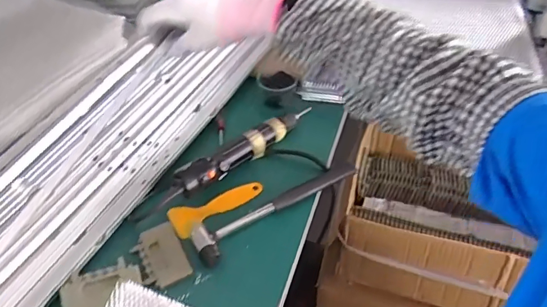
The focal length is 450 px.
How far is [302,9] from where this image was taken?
451mm

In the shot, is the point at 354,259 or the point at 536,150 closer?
the point at 536,150

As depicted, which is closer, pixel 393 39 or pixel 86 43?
pixel 393 39

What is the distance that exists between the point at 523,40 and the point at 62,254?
2.412 feet

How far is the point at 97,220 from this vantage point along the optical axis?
573 millimetres

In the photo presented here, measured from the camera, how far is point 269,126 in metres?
0.670

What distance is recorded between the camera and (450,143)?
1.274 feet

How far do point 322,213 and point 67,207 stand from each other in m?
0.667

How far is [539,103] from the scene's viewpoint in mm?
328

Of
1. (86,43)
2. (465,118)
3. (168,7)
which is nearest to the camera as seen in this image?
(465,118)

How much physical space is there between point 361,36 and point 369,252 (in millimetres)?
413

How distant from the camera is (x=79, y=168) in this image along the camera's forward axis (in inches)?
23.34

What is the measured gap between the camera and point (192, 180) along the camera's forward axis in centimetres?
58.1

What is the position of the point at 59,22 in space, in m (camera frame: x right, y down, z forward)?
(-0.338, -0.208, 0.707)

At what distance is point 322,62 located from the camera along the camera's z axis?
448 mm

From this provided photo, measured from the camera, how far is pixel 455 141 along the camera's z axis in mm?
381

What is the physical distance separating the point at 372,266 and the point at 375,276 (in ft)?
0.082

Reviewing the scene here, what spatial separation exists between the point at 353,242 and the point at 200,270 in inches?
11.50

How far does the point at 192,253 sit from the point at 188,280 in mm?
33

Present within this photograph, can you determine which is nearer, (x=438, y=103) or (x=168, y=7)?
(x=438, y=103)

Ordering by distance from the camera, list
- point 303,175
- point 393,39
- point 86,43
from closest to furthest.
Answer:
1. point 393,39
2. point 303,175
3. point 86,43

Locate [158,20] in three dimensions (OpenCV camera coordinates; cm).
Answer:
(-12.5, -14.4, 48.5)

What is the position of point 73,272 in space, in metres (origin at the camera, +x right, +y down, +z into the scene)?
(-0.234, 0.139, 0.524)
